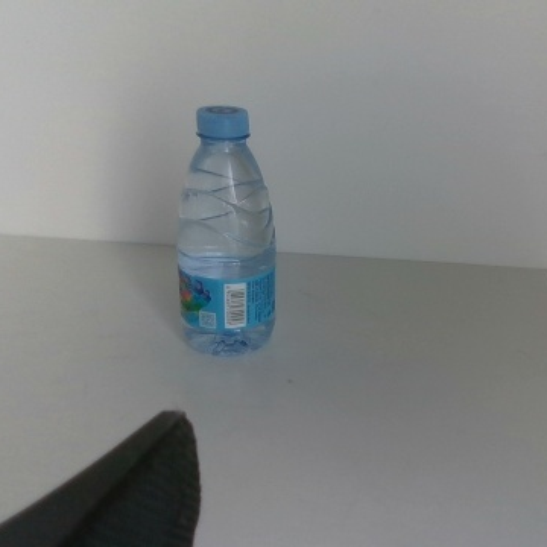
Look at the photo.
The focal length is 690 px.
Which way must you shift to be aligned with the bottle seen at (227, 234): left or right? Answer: Looks like left.
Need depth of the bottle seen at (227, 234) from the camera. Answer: It's 46.1 cm away.
